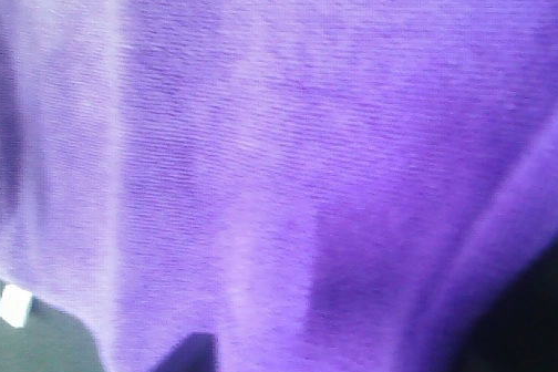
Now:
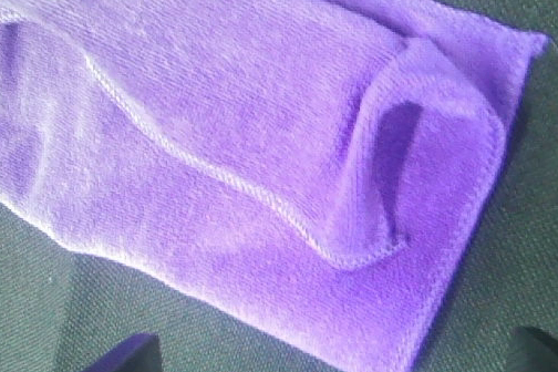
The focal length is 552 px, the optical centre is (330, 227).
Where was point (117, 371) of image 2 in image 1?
on the gripper
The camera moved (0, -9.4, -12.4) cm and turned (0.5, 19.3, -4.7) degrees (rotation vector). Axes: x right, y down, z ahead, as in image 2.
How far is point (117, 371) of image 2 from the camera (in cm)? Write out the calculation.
Match in image 1: it moves with the camera, so can't triangulate
Estimated depth ~ 9.7 cm
